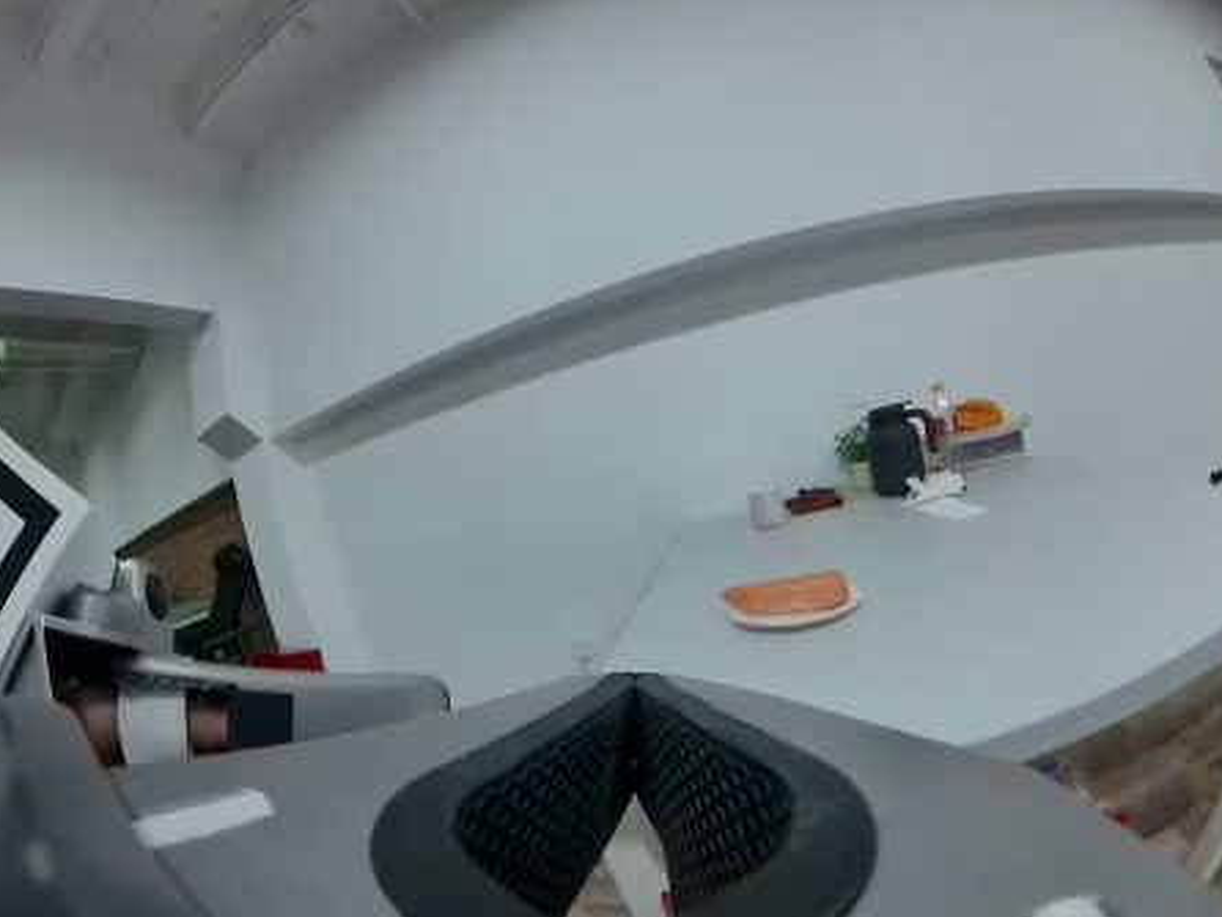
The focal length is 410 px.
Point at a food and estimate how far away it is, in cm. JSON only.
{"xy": [794, 597], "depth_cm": 49.3}
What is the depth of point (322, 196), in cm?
132.9
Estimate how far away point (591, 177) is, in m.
1.074
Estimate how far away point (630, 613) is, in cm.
129.1
